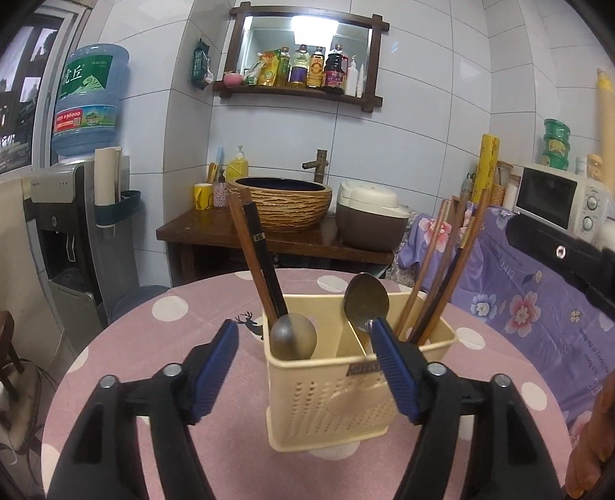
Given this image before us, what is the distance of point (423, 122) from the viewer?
39.53 inches

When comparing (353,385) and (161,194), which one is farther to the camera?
(161,194)

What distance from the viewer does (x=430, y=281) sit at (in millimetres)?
713

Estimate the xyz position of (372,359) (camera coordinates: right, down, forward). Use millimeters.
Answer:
(40, 66, 134)

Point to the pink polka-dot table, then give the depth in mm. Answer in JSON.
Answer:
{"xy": [225, 448], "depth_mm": 174}

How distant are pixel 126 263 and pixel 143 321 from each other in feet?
2.010

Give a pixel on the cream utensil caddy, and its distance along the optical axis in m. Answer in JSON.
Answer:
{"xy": [344, 396], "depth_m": 0.148}

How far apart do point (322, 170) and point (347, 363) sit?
3.250 feet

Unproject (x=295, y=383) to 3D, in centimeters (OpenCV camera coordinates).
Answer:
(-0.7, 8.2, 13.3)

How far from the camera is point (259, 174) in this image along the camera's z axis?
3.606ft

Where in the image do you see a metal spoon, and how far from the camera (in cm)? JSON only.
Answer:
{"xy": [293, 336], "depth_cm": 14.6}

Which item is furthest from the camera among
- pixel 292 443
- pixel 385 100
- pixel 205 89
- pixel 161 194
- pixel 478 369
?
pixel 385 100

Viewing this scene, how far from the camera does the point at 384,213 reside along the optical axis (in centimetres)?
67.2

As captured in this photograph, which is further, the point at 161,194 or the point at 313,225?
the point at 313,225

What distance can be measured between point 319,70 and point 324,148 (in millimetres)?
376

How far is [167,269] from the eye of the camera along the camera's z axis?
0.830m

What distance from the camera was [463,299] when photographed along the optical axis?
2.481 ft

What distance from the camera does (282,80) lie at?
2.862 feet

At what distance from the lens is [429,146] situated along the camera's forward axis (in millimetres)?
1051

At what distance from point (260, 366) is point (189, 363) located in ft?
0.816
